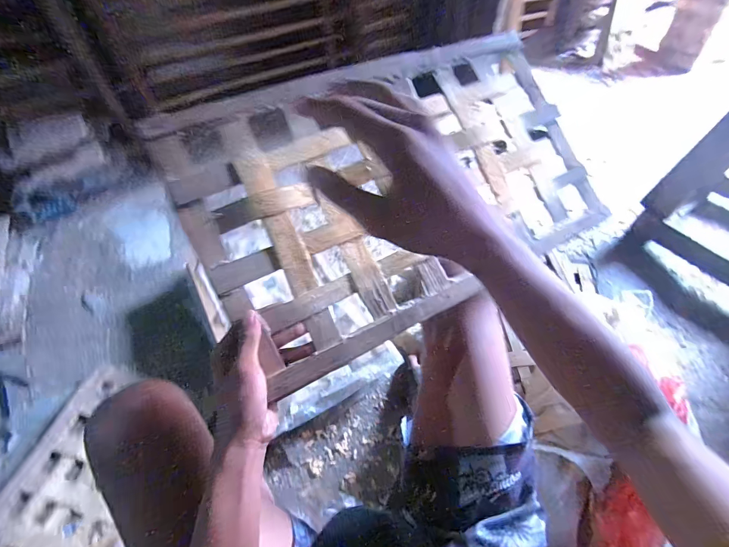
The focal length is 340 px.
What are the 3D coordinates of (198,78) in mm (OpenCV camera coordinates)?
(-681, -799, 1413)

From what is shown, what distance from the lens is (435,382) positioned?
0.45 meters

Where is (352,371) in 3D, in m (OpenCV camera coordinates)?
(-0.027, 0.226, 0.795)

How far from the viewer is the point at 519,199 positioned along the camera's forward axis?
468 mm

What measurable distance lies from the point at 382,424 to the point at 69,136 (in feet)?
4.53

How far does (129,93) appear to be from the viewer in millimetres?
1268

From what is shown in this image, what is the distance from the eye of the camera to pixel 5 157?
109.0 centimetres

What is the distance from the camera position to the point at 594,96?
1.56 m

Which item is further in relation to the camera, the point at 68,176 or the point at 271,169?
the point at 68,176

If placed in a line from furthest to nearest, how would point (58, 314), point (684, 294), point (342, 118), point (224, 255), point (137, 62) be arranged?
point (137, 62)
point (684, 294)
point (58, 314)
point (224, 255)
point (342, 118)

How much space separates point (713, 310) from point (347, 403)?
113.3cm

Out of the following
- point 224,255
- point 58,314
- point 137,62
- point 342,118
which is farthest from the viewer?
point 137,62

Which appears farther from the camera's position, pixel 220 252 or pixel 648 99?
pixel 648 99

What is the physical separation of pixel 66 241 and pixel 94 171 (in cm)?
27.0

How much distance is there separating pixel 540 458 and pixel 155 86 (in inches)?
67.57

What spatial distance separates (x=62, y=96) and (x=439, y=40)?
4.349ft

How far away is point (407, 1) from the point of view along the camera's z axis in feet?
4.08

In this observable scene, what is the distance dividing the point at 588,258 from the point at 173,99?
165.1 cm

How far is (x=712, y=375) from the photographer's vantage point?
0.89 m

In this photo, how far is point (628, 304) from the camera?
0.98 metres

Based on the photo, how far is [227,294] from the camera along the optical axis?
35.6 cm

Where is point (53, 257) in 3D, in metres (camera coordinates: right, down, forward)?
(-0.986, -0.050, 1.090)

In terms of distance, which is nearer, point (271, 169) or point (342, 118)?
point (342, 118)
